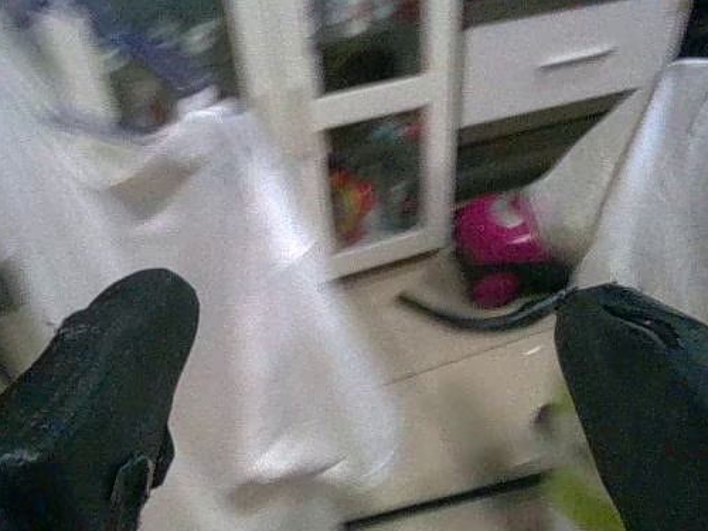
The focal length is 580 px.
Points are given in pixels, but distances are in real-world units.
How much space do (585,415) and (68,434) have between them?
0.077m

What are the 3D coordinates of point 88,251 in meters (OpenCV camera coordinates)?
(-0.209, -0.011, 0.443)

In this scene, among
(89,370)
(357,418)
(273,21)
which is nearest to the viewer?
(89,370)

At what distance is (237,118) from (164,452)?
0.234 m

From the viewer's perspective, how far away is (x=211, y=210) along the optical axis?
0.355 metres

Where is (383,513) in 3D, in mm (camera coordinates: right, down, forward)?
(43, 382, 888)

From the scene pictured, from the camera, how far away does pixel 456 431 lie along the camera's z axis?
39.42 inches

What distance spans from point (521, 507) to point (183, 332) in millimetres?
918

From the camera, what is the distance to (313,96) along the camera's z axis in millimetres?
1043

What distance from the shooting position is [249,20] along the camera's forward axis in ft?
3.076

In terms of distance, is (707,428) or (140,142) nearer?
(707,428)

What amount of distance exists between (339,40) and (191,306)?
101.1cm

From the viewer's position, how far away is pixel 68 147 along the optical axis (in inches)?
15.33

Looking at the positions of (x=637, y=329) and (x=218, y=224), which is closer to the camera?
(x=637, y=329)

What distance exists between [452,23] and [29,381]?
3.666ft

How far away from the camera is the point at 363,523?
0.848 meters

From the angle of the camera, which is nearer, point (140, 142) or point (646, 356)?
point (646, 356)

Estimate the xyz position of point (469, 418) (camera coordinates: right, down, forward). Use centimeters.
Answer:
(20.0, 27.0, 102.0)

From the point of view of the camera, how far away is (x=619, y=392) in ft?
0.276

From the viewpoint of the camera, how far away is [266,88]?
3.287 ft

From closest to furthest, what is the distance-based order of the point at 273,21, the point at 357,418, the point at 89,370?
1. the point at 89,370
2. the point at 357,418
3. the point at 273,21

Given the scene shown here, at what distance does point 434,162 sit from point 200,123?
990 mm

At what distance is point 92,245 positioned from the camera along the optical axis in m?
0.437
